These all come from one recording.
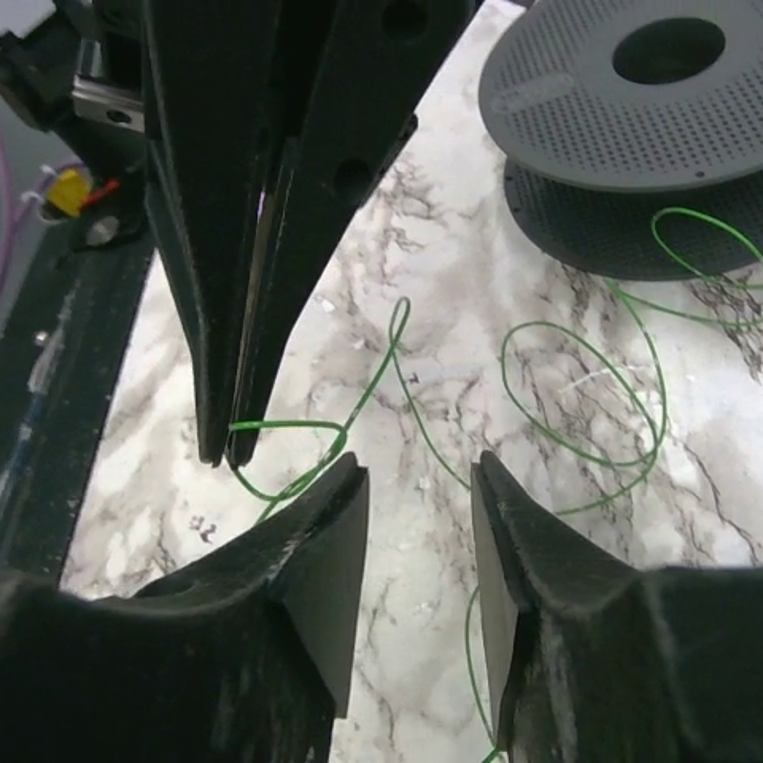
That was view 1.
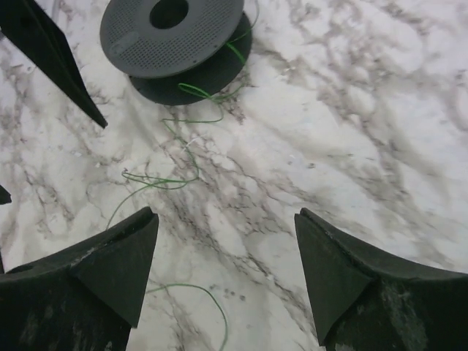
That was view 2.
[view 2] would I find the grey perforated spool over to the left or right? Left.
